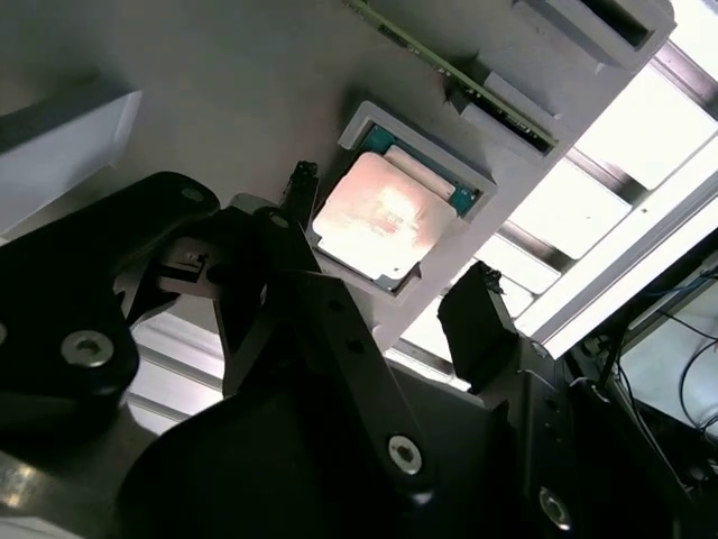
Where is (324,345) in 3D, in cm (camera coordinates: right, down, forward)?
(-0.6, 1.4, 7.8)

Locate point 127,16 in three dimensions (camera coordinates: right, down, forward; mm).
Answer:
(-75, -82, 143)

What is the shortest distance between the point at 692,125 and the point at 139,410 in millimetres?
303

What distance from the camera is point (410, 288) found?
183mm

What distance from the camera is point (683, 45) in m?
0.148

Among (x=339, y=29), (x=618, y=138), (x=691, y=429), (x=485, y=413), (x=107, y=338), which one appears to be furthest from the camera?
(x=691, y=429)

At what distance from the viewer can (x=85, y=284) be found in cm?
7.0

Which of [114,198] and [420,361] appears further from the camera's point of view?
[420,361]

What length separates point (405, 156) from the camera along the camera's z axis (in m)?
0.153

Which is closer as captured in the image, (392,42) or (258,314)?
(258,314)

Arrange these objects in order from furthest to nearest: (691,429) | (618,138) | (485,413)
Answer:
(691,429)
(618,138)
(485,413)

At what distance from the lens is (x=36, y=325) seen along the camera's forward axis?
6.1 cm

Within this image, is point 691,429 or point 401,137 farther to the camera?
point 691,429

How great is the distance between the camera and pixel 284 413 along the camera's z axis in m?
0.070

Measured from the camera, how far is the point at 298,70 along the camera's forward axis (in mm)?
151

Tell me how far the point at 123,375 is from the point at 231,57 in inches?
4.86

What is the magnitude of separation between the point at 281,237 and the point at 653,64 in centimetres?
14.4

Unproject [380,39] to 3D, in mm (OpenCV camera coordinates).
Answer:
(8, -74, 145)

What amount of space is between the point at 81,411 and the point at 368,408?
0.039 m

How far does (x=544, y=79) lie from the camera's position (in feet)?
0.488

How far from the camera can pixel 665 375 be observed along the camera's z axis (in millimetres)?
1195

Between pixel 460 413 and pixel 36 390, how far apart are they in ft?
0.221

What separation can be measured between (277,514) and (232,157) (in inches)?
5.46
